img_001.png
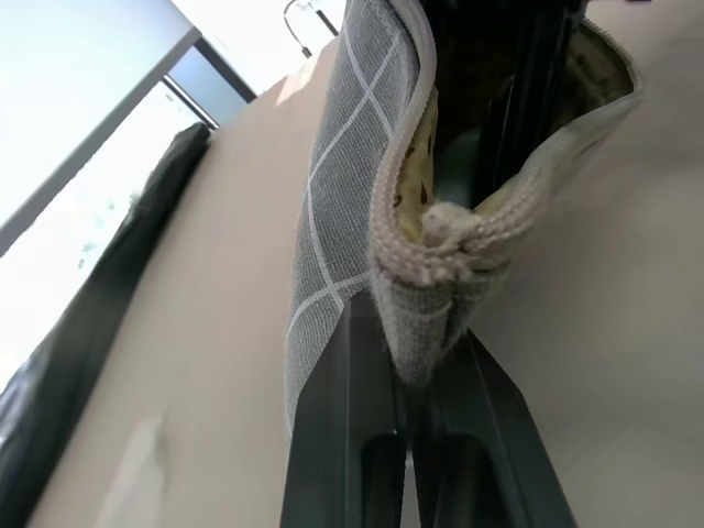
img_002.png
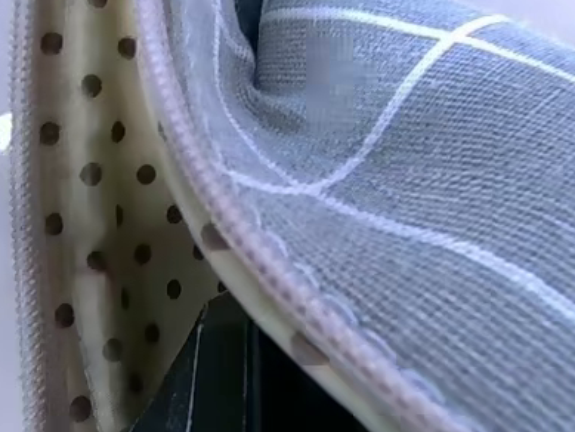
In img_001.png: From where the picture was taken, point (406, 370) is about 7 centimeters away.
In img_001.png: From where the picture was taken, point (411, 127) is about 8 centimeters away.
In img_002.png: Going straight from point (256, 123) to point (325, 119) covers 1 centimeter.
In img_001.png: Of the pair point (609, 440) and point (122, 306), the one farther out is point (122, 306).
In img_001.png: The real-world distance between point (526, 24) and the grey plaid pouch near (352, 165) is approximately 5 centimeters.
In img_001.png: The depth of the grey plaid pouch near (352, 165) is 11 centimeters.
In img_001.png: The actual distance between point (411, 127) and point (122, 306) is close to 40 centimeters.
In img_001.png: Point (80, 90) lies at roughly 89 centimeters from the camera.
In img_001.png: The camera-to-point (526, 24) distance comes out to 10 centimeters.
